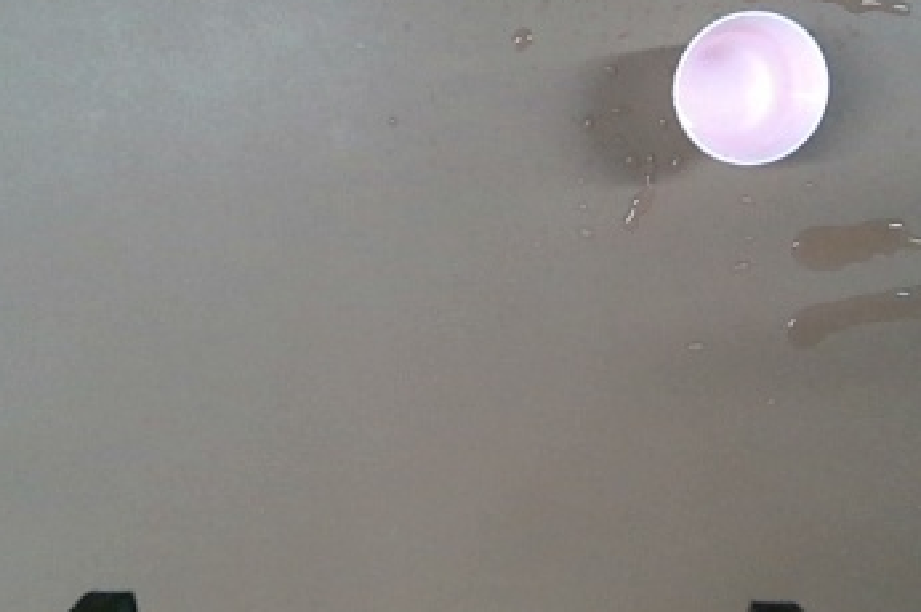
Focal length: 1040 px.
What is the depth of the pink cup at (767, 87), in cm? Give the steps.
Actual span ≈ 8.7 cm
Edges: (674, 87), (829, 87)
Span in pixels = 829 - 674 = 155 px
Depth = focal length × actual span / span in pixels = 1040 × 8.7 / 155 = 58.4 cm
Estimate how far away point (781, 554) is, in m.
0.641
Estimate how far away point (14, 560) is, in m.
0.654
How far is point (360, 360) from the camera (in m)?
0.628
